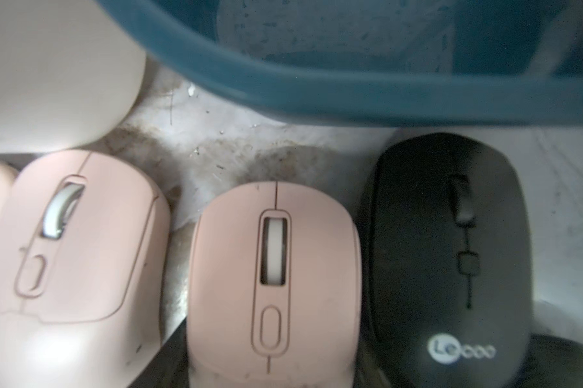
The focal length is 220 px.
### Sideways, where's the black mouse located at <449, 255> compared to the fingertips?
Roughly 0.057 m to the right.

